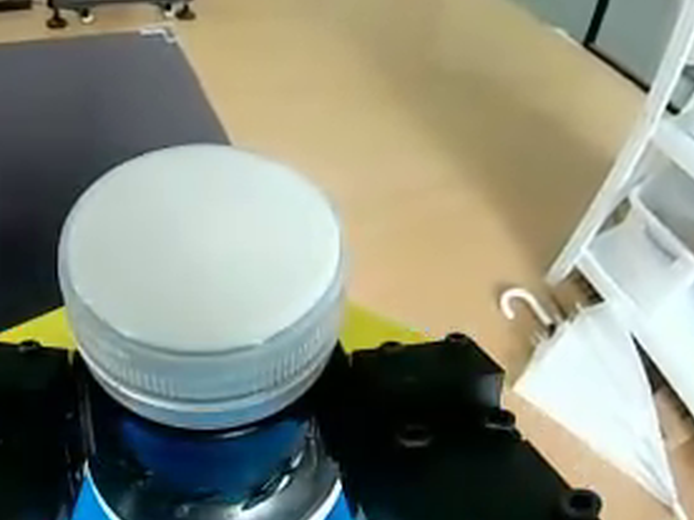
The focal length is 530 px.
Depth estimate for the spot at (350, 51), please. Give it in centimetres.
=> 225.3 centimetres
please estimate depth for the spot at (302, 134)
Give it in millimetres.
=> 1783 millimetres
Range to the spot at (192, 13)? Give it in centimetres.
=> 219.8 centimetres
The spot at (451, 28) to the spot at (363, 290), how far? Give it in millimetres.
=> 1899 millimetres
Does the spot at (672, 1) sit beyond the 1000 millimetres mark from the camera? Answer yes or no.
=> yes
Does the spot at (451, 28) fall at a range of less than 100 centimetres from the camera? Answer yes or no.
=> no
